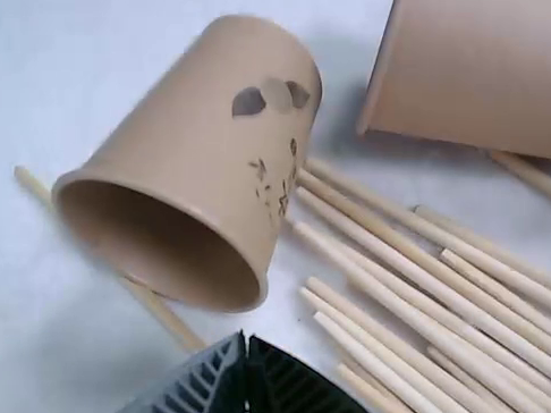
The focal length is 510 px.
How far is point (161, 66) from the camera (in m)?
0.215
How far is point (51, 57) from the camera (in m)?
0.226
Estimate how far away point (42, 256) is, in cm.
19.4
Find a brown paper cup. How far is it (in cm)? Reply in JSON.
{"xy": [177, 201], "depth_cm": 12.4}
